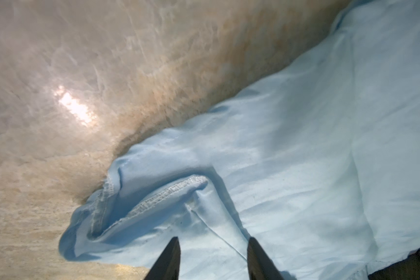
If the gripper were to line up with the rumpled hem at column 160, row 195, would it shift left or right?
Left
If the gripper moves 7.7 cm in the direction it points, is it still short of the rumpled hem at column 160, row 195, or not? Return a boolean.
False
